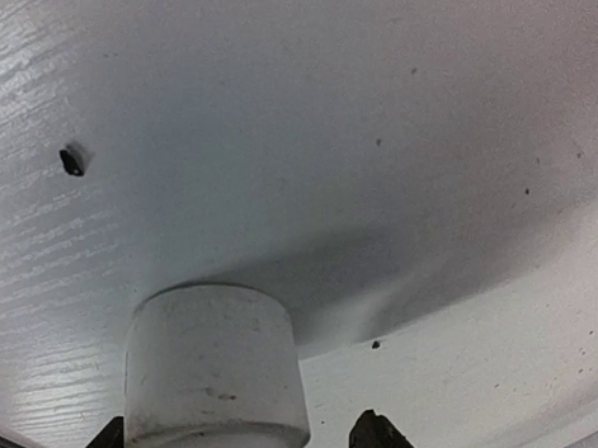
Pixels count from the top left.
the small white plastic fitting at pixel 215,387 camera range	6.8 cm
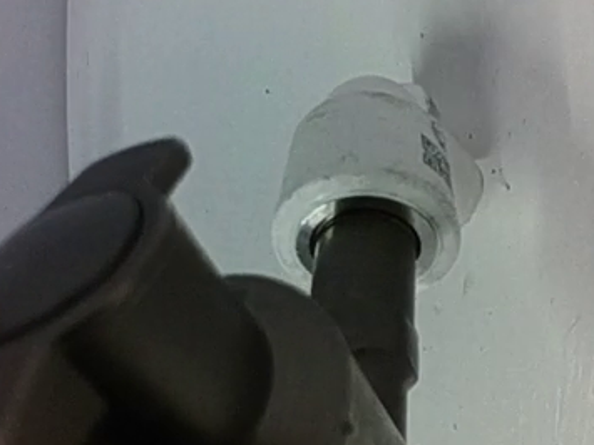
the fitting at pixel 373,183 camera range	10.5 cm
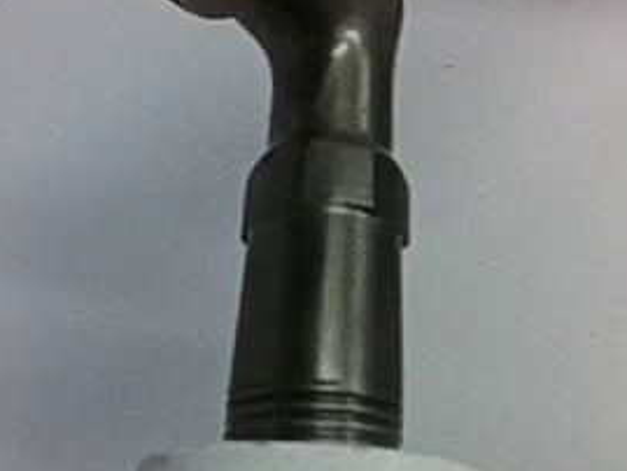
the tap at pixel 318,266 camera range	8.6 cm
